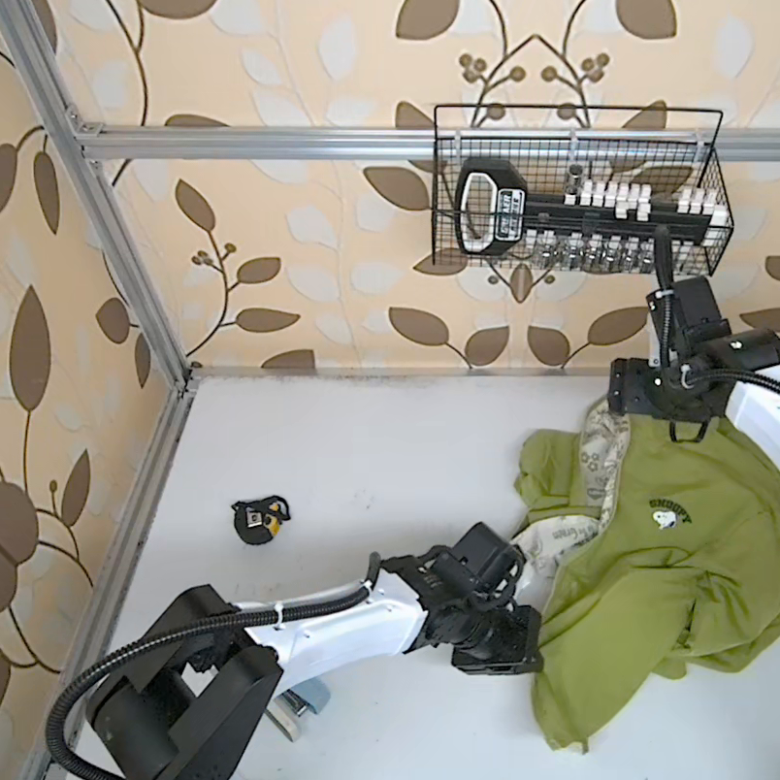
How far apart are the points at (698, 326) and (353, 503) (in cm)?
57.3
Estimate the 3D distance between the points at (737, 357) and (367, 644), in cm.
40.8
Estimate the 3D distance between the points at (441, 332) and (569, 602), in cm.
52.5
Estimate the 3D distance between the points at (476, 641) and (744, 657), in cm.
37.5
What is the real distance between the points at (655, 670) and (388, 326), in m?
0.680
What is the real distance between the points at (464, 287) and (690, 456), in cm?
43.5
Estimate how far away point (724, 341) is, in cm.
66.3
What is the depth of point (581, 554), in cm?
95.2
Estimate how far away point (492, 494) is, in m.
1.075
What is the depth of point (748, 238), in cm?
106.5
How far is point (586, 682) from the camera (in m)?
0.856
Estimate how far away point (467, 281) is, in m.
1.123
